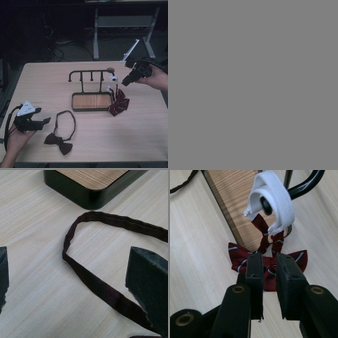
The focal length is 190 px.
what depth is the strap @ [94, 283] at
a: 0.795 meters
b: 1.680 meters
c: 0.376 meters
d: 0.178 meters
d
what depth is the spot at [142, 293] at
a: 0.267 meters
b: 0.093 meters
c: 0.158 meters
b
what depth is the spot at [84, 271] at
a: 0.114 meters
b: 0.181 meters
b
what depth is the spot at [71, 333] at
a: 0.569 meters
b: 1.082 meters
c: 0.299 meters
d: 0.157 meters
d
